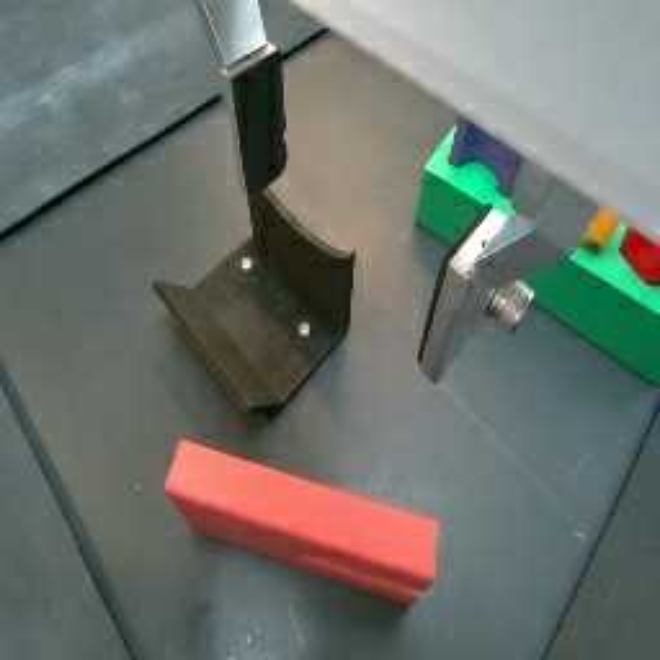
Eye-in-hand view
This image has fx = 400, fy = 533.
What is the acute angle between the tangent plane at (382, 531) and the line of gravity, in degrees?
89
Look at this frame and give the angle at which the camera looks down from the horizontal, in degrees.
55
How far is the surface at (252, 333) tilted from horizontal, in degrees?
0
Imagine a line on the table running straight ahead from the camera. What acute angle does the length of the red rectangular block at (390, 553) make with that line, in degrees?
79
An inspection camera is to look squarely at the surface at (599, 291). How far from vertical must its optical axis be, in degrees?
89
